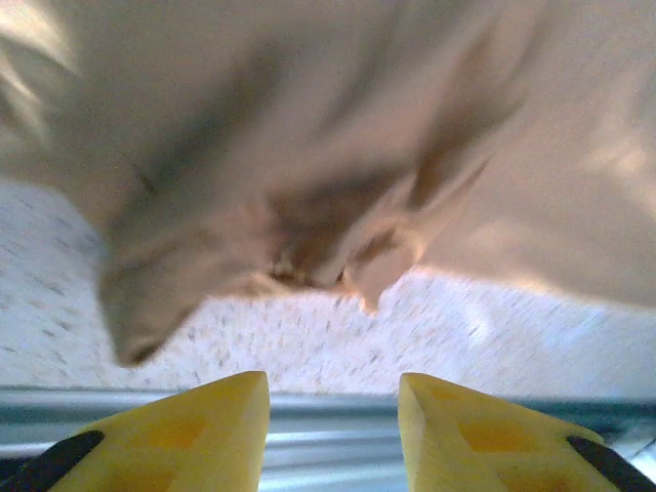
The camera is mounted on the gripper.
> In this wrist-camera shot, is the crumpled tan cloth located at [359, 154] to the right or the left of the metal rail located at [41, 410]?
Right
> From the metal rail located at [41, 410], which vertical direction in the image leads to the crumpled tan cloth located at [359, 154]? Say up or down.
Up
